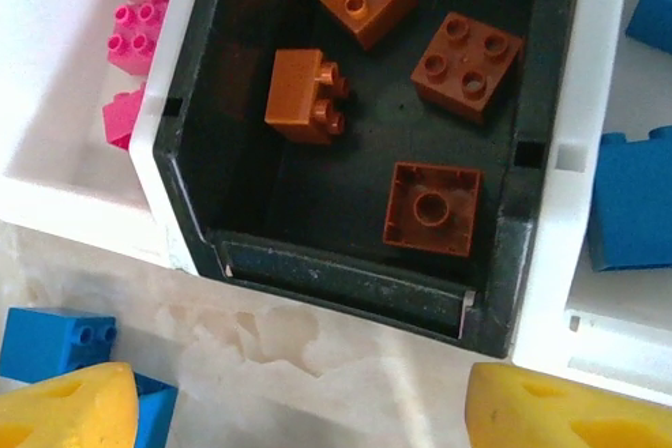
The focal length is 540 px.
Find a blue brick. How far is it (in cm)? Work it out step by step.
Pixel: (654, 217)
Opposite edges: (644, 140), (661, 267)
Span in pixels = sqrt((661 - 644)**2 + (267 - 140)**2) = 128 px
Real span ~ 3.9 cm
Distance from the camera = focal length * real span / span in pixels = 540 * 3.9 / 128 = 16.5 cm
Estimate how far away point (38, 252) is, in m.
0.29
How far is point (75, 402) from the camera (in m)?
0.07
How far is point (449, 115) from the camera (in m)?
0.22
